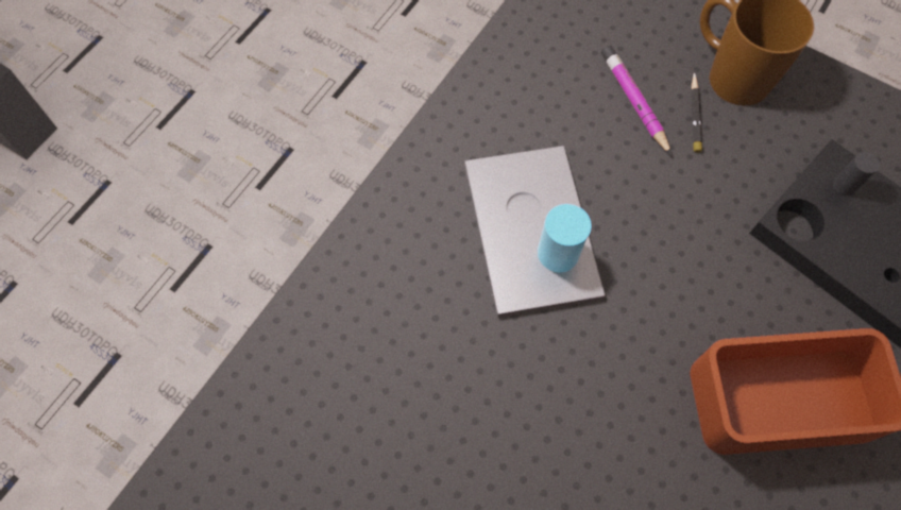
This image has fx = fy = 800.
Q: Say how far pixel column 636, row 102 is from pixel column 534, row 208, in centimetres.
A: approx. 16.1 centimetres
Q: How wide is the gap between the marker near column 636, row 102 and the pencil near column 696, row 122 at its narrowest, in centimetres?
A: approx. 2.4 centimetres
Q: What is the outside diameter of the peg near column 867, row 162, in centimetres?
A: approx. 2.2 centimetres
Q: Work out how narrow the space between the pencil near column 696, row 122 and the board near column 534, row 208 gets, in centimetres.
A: approx. 12.9 centimetres
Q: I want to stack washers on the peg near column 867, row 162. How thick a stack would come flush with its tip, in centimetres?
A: approx. 4.4 centimetres
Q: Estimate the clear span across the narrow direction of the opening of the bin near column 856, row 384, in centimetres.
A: approx. 7.5 centimetres
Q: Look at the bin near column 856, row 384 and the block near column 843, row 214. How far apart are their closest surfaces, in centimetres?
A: approx. 3.5 centimetres
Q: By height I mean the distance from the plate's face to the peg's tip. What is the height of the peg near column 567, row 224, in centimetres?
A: approx. 6.2 centimetres
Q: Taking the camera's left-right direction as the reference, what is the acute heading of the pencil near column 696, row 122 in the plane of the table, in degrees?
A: approx. 85°
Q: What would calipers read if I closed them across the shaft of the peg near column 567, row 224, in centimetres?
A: approx. 3.9 centimetres
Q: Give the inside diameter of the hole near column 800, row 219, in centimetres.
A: approx. 4.4 centimetres
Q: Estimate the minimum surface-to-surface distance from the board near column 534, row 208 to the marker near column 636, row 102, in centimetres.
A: approx. 8.9 centimetres
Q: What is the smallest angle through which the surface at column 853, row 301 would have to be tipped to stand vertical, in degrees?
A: approx. 1°
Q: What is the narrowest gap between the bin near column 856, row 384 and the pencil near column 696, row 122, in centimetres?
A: approx. 21.0 centimetres
